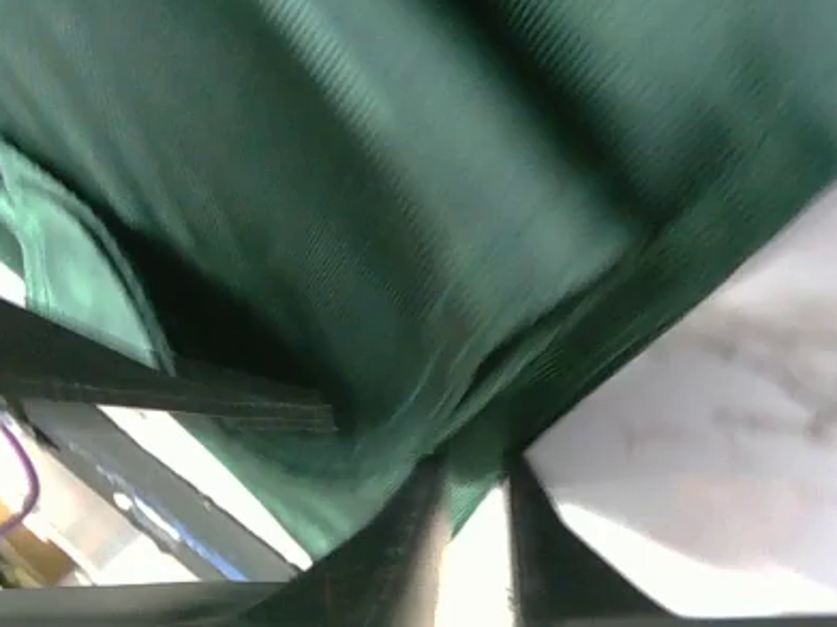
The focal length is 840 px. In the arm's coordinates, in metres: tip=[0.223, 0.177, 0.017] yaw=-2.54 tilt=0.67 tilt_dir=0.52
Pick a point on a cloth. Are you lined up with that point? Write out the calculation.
Cloth: pixel (414, 123)
Spot straight below the gripper: (479, 470)
Gap right in the image: about -0.004 m
Gap up in the image: about 0.068 m
Image right, in the arm's axes = (cos(yaw), sin(yaw)) = (cos(-2.54), sin(-2.54)) = (-0.824, -0.566)
Image up, in the arm's axes = (-sin(yaw), cos(yaw)) = (0.566, -0.824)
Move = gap right * image right + gap up * image up = -0.004 * (-0.824, -0.566) + 0.068 * (0.566, -0.824) = (0.042, -0.054) m
Goal = tip + move = (0.223, 0.177) + (0.042, -0.054) = (0.265, 0.123) m
Length of the move = sqrt(0.042^2 + (-0.054)^2) = 0.068 m
Lined up (within 0.02 m)? 0.068 >= 0.02, so no
